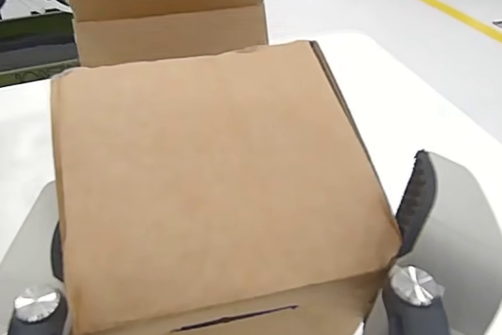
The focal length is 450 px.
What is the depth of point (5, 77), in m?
0.911
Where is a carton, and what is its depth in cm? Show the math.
Pixel: (229, 229)
Edges: (58, 194), (372, 166)
Span in pixels = √((372 − 58)² + (194 − 166)²) = 315 px
True span ≈ 7.5 cm
Depth = focal length × true span ÷ span in pixels = 450 × 7.5 ÷ 315 = 10.7 cm
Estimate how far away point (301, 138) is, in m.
0.115
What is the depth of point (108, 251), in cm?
9.7
